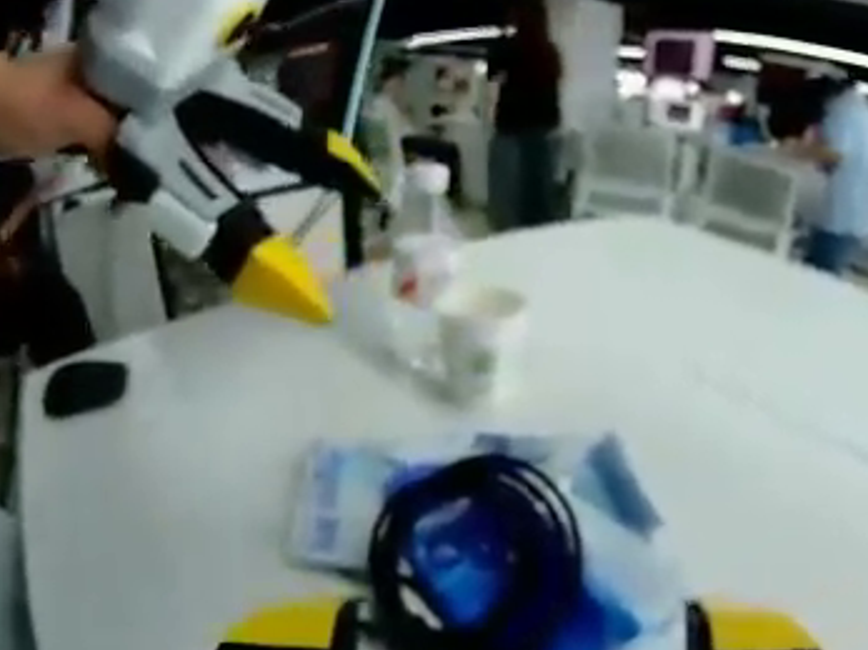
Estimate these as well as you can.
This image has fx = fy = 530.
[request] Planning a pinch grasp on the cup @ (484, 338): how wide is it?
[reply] About 0.064 metres
